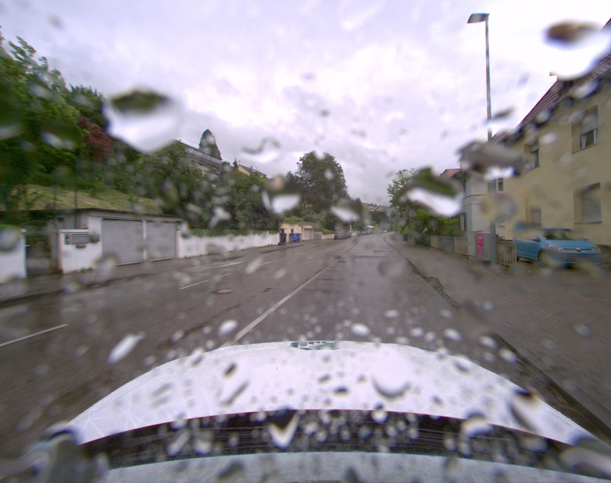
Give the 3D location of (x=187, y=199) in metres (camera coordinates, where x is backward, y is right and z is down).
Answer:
(-19.20, -7.52, -2.67)

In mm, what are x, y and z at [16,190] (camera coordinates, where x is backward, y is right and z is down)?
(-12221, -11656, -2056)

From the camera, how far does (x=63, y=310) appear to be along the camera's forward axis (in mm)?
11546

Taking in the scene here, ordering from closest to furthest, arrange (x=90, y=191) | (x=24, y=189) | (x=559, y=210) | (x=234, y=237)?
(x=24, y=189) → (x=559, y=210) → (x=234, y=237) → (x=90, y=191)

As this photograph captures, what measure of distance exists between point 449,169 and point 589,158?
39.1m

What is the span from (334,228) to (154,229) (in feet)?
189

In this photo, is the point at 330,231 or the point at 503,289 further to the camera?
the point at 330,231

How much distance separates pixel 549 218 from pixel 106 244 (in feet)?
68.0

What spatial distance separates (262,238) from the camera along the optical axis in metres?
30.9

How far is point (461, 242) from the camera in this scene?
593 inches

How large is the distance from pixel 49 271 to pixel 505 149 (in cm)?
2411

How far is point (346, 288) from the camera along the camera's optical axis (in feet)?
26.1

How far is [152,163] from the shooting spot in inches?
934

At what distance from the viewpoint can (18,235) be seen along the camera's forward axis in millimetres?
9968

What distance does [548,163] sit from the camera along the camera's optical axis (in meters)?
14.2

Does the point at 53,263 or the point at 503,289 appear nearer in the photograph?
the point at 503,289

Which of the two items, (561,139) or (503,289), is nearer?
(503,289)

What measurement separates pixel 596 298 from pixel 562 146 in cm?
1081

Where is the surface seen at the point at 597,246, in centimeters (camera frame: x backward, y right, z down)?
(-1004, 992, 16)

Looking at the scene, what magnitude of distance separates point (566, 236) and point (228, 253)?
62.6ft

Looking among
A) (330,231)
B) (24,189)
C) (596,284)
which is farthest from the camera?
(330,231)

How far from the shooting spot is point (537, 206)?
15843 millimetres

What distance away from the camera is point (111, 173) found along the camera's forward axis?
31.1m
